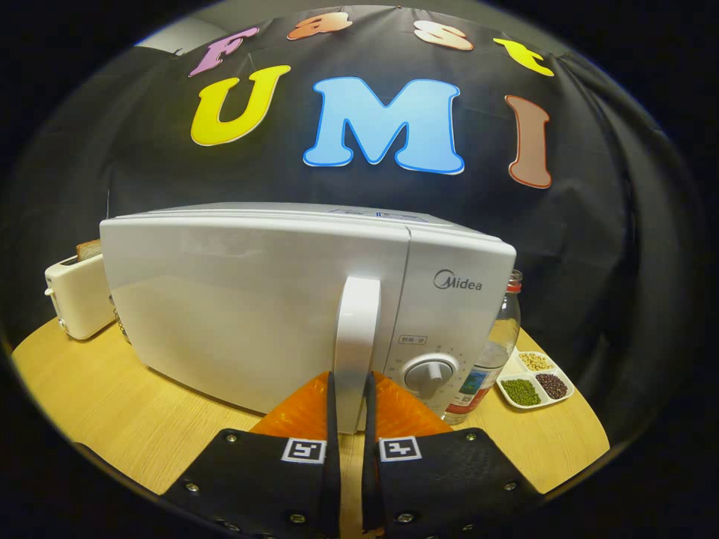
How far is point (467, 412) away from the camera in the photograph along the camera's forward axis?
210 mm

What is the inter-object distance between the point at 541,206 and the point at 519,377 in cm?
42.7

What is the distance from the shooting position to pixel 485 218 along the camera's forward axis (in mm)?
470

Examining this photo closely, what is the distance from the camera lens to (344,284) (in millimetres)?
130

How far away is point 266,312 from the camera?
0.140 metres

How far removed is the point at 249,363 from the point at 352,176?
45.6 centimetres

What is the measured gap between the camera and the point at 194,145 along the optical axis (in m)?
0.487

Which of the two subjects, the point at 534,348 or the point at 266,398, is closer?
the point at 266,398

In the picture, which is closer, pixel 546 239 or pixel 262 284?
pixel 262 284

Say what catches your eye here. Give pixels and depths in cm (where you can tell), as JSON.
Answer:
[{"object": "white toaster", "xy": [79, 295]}, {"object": "small divided dish", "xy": [535, 380], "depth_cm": 26.2}, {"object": "door handle", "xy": [356, 330], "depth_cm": 11.5}, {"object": "table", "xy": [114, 420]}, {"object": "microwave", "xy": [255, 307], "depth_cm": 13.9}, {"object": "round dial", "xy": [431, 375], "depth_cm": 14.2}]

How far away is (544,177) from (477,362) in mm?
529

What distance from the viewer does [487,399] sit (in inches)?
9.85

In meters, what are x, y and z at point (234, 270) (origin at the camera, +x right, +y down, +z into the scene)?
(-0.074, 0.000, 0.131)

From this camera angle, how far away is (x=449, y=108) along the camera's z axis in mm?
405

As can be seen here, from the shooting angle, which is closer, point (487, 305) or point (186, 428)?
point (487, 305)

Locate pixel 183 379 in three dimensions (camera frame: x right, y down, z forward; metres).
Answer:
(-0.191, 0.135, 0.190)

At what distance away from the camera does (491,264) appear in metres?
0.123

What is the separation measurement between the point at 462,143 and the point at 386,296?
19.21 inches
